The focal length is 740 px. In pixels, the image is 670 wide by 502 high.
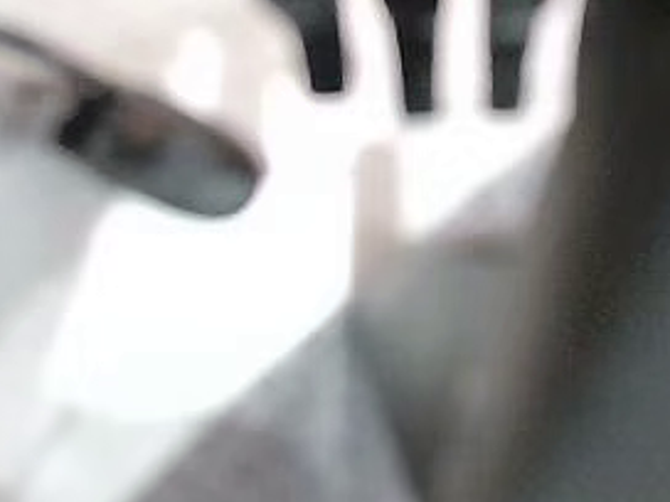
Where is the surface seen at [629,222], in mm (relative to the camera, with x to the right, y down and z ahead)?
(21, -2, 50)

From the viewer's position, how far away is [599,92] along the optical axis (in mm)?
53

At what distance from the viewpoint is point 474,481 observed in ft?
0.30

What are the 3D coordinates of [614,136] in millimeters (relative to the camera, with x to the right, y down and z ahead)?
(20, -8, 51)

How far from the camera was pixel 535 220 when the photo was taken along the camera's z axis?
69 millimetres

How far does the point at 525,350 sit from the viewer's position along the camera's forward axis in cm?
7.1

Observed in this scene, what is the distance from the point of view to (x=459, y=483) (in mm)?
100

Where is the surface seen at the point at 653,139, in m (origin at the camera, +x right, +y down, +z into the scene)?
(0.021, -0.007, 0.046)

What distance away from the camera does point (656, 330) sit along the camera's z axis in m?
0.05

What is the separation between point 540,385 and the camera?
0.225ft

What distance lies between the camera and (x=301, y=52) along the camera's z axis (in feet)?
0.63

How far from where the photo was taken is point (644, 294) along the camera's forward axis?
0.05 metres
